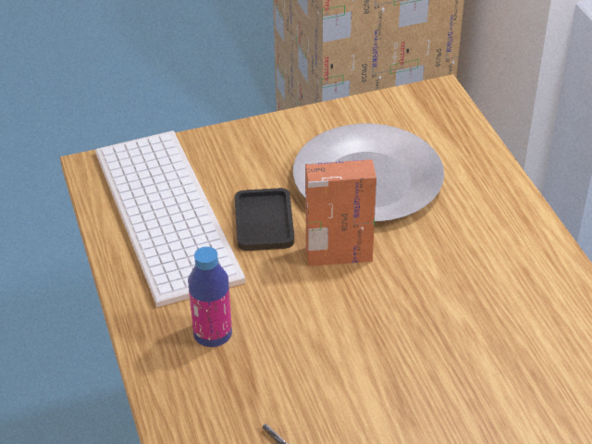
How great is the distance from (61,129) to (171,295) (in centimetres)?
187.0

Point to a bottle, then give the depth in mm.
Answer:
[209,299], 1514 mm

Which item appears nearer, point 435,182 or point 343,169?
point 343,169

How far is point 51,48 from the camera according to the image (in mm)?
3695

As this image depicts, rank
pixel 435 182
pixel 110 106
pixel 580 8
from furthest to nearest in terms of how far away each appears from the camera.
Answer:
pixel 110 106 > pixel 580 8 > pixel 435 182

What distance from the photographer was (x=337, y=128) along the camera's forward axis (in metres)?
1.886

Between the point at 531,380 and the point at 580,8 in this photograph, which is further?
the point at 580,8

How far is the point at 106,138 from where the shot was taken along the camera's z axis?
3361mm

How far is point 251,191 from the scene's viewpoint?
5.876 feet

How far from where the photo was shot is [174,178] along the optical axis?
1.807 meters

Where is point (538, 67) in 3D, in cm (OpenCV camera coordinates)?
(54.5, -34.6, 263.3)

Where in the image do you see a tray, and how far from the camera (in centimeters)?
[264,219], 175.7 centimeters

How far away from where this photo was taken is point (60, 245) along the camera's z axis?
303.8cm

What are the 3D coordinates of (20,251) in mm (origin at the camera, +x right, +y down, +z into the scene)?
(-709, 75, 3024)

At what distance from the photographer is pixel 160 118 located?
11.236ft

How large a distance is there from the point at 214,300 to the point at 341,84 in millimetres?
1445

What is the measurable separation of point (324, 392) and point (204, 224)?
0.350 metres

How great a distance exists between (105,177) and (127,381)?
407mm

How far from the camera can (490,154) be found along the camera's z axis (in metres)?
1.867
